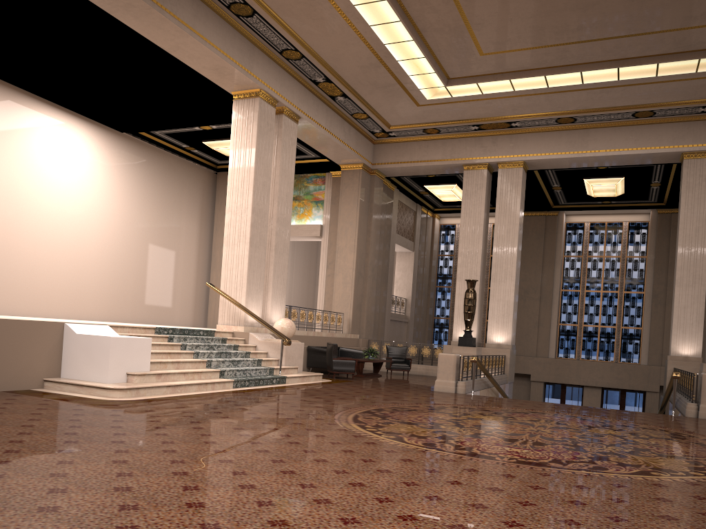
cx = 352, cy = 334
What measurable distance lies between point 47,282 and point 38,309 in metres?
0.74

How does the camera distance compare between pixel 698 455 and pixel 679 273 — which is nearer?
pixel 698 455

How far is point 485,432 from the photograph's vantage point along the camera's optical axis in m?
7.40

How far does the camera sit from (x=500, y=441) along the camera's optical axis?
265 inches

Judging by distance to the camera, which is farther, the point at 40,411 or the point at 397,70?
the point at 397,70

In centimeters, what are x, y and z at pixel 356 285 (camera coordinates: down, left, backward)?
(-151, -12, -1888)

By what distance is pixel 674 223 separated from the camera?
2173 cm

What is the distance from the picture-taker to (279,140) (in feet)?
47.3

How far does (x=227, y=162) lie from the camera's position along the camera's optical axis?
20124 mm

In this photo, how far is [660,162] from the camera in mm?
16594

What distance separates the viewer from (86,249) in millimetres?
16351

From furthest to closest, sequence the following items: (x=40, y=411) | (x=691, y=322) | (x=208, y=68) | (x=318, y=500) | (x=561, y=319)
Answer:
1. (x=561, y=319)
2. (x=691, y=322)
3. (x=208, y=68)
4. (x=40, y=411)
5. (x=318, y=500)

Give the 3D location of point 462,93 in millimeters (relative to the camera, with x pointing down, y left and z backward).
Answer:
(-6053, -2761, -15253)

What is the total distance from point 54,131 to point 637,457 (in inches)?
596

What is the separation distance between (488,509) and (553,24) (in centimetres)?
1124

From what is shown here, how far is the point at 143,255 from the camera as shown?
59.9 ft

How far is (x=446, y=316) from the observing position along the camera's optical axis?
1013 inches

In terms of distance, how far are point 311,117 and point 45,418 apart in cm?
1137

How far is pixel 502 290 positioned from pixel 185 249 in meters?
10.3

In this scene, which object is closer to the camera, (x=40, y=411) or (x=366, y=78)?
(x=40, y=411)

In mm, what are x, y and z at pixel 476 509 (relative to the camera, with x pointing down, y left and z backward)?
(1125, -790, -3898)

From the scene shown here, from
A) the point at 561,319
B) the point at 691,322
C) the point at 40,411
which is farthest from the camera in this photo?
the point at 561,319

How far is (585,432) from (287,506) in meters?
5.47
